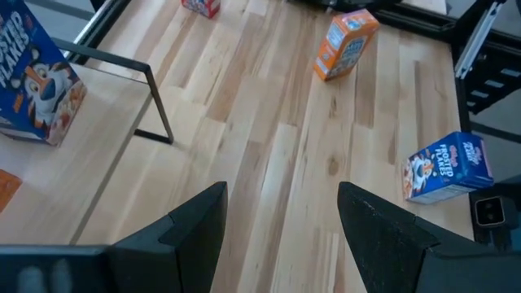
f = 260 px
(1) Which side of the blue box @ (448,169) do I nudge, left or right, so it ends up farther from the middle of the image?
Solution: left
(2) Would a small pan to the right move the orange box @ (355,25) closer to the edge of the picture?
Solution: no
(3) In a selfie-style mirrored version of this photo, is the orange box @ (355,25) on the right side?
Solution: no
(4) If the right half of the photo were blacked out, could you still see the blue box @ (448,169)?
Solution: no
